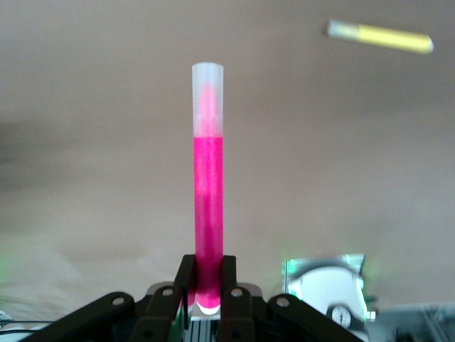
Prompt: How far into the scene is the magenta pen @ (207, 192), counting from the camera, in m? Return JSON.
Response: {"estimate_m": 0.139}

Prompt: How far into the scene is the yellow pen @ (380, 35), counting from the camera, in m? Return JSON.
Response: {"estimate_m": 0.337}

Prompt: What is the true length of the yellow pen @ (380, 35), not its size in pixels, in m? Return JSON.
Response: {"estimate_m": 0.144}

